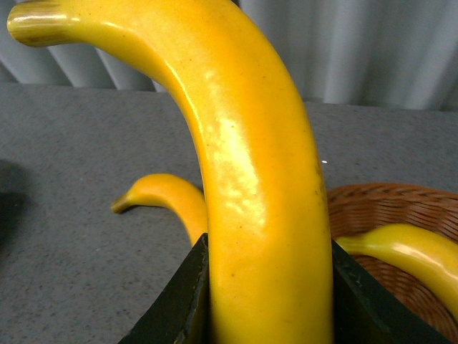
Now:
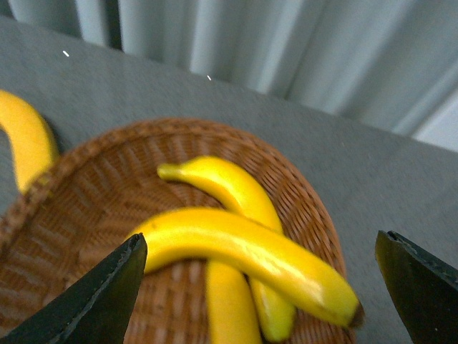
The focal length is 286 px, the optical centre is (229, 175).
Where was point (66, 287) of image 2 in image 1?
out of view
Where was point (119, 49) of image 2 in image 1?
hidden
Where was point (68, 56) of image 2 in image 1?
hidden
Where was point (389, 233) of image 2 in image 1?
on the gripper
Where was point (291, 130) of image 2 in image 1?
out of view
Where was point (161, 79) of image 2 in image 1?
hidden
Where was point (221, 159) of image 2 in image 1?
[410, 225]
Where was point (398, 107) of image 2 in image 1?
out of view
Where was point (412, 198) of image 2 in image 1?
out of view
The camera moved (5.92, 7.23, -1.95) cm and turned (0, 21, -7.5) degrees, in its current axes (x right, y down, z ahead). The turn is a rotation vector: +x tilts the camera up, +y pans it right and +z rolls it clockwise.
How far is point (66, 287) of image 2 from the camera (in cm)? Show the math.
Match in image 1: out of view, so can't triangulate
Estimated depth ≈ 22.4 cm
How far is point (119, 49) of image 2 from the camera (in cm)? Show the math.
Match in image 1: hidden, so can't triangulate
Estimated depth ≈ 47.8 cm
